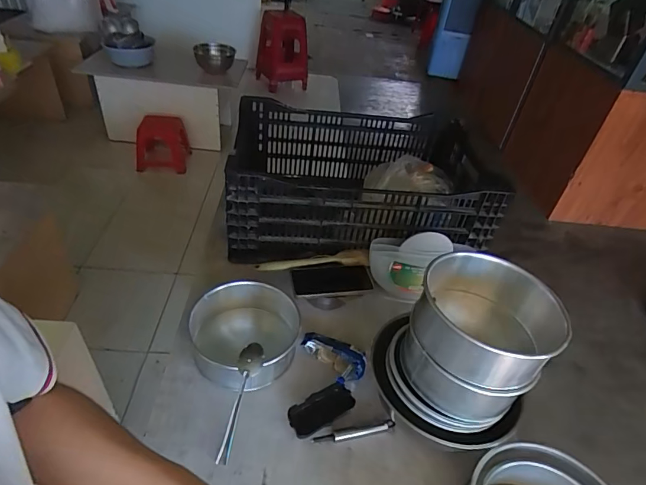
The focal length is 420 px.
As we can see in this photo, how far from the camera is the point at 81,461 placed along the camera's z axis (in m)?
0.312

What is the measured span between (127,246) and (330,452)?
1.581 metres

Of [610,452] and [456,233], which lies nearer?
[456,233]

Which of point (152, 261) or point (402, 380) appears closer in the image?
point (402, 380)

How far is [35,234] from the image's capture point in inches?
47.65

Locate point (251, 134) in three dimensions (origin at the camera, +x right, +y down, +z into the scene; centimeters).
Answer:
(-20.0, -30.2, 116.4)

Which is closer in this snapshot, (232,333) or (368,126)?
(232,333)

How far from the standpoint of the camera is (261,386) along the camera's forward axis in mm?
706

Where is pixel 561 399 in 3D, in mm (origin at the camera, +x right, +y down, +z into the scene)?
(856, 562, 1488)

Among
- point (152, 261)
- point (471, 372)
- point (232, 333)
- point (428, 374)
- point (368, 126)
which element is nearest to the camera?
point (471, 372)

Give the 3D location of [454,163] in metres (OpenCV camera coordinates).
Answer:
(0.366, -0.220, 1.157)

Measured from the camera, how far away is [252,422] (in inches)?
25.79

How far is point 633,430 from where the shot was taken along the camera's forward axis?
5.056ft

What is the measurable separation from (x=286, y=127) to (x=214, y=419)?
2.542 ft

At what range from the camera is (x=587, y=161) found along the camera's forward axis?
7.878 ft

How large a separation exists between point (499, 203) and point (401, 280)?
0.864 feet

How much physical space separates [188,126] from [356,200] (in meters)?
2.248

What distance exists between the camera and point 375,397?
0.680 m

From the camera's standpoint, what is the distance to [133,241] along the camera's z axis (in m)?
1.919

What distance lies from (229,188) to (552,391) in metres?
1.386

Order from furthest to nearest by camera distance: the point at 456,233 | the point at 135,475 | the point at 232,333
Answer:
the point at 456,233 > the point at 232,333 > the point at 135,475

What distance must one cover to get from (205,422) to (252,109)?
78.3cm

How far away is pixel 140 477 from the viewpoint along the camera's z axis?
0.307 metres
